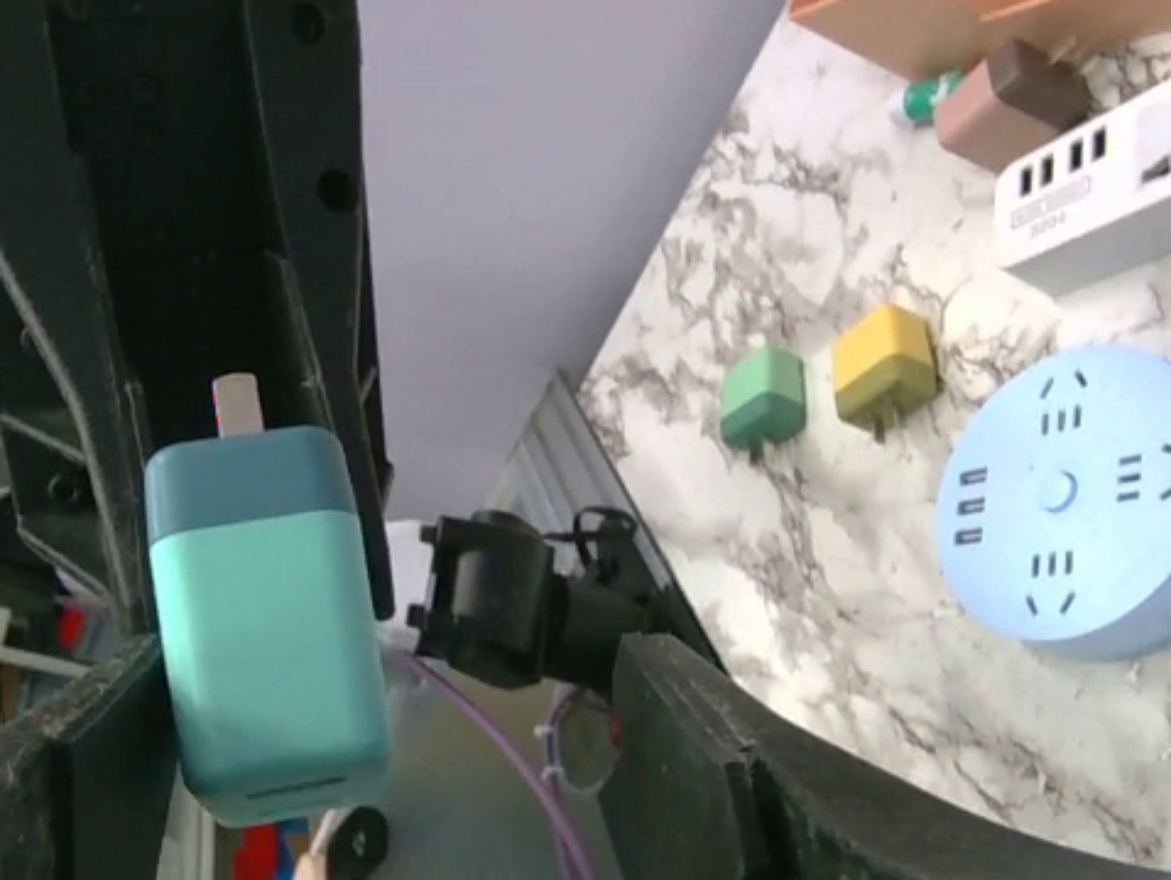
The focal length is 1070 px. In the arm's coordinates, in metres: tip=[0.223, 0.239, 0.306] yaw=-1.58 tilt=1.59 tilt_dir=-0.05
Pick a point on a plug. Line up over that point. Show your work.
Plug: pixel (268, 623)
Spot straight below the gripper: right of the image
Gap right in the image ~ 0.012 m (measured in the arm's xy plane; from this camera angle, the point appears left of the landing spot)
Gap up in the image ~ -0.011 m
Image right, in the arm's axes = (cos(yaw), sin(yaw)) = (cos(-1.58), sin(-1.58)) = (-0.009, -1.000)
Image up, in the arm's axes = (-sin(yaw), cos(yaw)) = (1.000, -0.009)
Move = gap right * image right + gap up * image up = 0.012 * (-0.009, -1.000) + (-0.011) * (1.000, -0.009) = (-0.011, -0.012) m
Target = tip + move = (0.223, 0.239) + (-0.011, -0.012) = (0.212, 0.227) m
Distance to move = sqrt((-0.011)**2 + (-0.012)**2) = 0.016 m
Already lined up (within 0.02 m)? 0.016 < 0.02, so yes
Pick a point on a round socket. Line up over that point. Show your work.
Round socket: pixel (1101, 501)
Spot straight below the gripper: right of the image
Gap right in the image ~ -0.019 m
Gap up in the image ~ 0.153 m
Image right, in the arm's axes = (cos(yaw), sin(yaw)) = (cos(-1.58), sin(-1.58)) = (-0.009, -1.000)
Image up, in the arm's axes = (-sin(yaw), cos(yaw)) = (1.000, -0.009)
Move = gap right * image right + gap up * image up = -0.019 * (-0.009, -1.000) + 0.153 * (1.000, -0.009) = (0.153, 0.018) m
Target = tip + move = (0.223, 0.239) + (0.153, 0.018) = (0.376, 0.257) m
Distance to move = sqrt(0.153**2 + 0.018**2) = 0.154 m
Already lined up (within 0.02 m)? 0.154 >= 0.02, so no
